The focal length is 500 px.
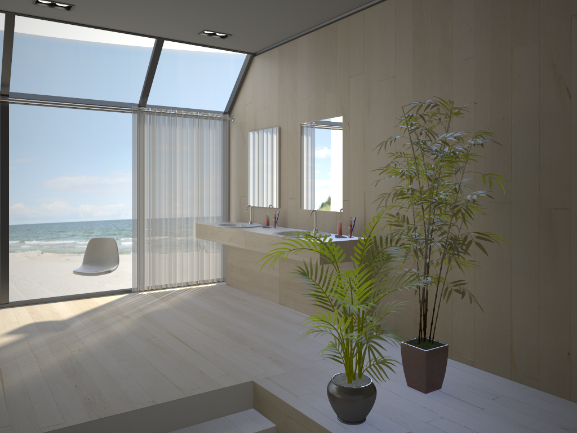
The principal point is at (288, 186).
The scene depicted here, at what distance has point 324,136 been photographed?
15.5ft

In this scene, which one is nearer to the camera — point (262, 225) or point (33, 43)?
point (262, 225)

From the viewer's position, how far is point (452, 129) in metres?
3.50

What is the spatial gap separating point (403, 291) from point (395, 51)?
6.20ft

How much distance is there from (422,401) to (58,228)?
13963 millimetres

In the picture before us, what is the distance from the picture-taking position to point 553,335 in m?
2.91

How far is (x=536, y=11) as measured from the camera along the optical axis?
3.00 meters

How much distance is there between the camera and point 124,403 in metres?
2.79

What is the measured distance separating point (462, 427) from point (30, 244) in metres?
14.4

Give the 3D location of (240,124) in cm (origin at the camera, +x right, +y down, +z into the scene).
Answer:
(-58, -75, 609)

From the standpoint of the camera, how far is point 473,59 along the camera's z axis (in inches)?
132

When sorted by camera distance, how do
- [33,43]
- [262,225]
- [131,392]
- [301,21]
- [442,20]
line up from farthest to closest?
1. [33,43]
2. [262,225]
3. [301,21]
4. [442,20]
5. [131,392]

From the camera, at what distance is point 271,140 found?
5.46 metres

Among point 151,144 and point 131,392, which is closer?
point 131,392

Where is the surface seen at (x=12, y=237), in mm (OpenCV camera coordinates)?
(-7777, 1421, 14036)

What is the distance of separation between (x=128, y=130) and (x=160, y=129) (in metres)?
10.3

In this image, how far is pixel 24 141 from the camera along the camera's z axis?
1418cm

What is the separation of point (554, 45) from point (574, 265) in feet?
4.16

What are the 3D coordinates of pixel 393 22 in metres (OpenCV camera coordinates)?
(0.84, -1.31, 3.97)

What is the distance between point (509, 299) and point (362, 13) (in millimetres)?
2581

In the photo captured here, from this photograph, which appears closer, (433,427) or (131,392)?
(433,427)

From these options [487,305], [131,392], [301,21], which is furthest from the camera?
[301,21]

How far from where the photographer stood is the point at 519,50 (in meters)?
3.09
